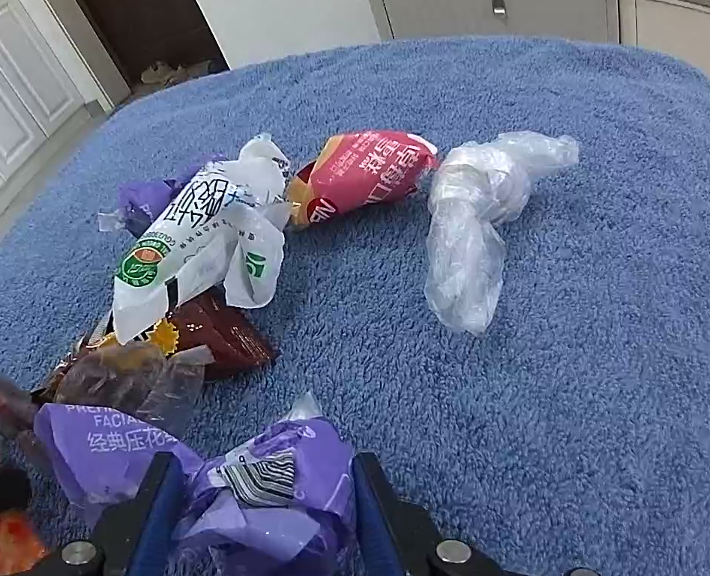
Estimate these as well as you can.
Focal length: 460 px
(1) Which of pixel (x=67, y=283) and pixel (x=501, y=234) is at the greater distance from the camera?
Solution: pixel (x=67, y=283)
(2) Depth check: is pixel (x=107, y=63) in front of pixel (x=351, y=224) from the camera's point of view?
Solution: Nope.
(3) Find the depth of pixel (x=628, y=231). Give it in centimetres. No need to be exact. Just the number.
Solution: 17
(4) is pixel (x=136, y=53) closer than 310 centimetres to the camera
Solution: Yep.
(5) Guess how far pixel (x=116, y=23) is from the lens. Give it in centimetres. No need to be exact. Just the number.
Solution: 190
